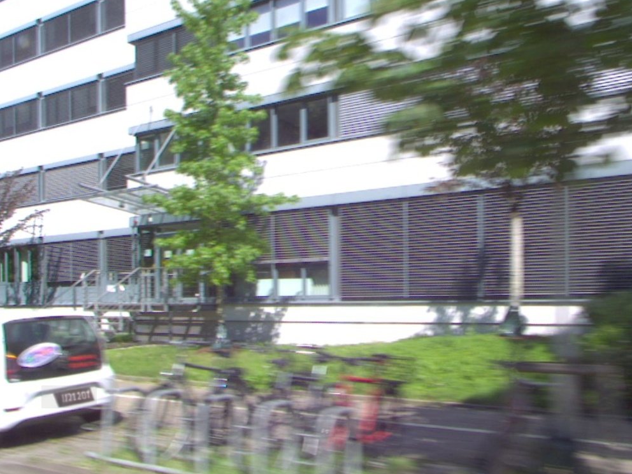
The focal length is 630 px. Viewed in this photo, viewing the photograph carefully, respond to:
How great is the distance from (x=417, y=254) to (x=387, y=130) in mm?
12464

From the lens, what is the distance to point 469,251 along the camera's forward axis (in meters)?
15.4

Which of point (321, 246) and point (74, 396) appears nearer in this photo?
point (74, 396)

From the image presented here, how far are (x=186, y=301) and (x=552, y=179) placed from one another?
1753 centimetres

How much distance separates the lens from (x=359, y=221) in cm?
1719

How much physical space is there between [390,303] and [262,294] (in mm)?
4481

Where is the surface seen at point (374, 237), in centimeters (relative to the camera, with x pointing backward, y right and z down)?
(-1678, 160, 2)

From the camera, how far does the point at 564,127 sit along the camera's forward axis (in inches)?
170

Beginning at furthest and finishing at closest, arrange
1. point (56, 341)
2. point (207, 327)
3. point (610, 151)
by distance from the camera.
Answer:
point (207, 327)
point (56, 341)
point (610, 151)

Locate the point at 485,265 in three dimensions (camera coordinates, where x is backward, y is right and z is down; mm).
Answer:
(-14992, 4107, 676)

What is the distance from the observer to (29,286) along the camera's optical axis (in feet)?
93.7

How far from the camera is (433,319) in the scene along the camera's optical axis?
51.2 ft

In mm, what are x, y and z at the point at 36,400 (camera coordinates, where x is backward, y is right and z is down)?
(-6891, -3085, 1742)

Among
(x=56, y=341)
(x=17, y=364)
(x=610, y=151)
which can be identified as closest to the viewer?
(x=610, y=151)

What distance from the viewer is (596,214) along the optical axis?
14.0 metres

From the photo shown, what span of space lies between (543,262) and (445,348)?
4.78m

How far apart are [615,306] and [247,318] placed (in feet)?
38.9

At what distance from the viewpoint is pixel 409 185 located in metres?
16.1

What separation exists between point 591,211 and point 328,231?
7029mm

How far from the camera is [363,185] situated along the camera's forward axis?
1696cm

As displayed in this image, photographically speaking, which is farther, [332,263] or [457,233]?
[332,263]

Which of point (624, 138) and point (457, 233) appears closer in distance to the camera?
point (624, 138)

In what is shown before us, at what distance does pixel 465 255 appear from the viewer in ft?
51.4
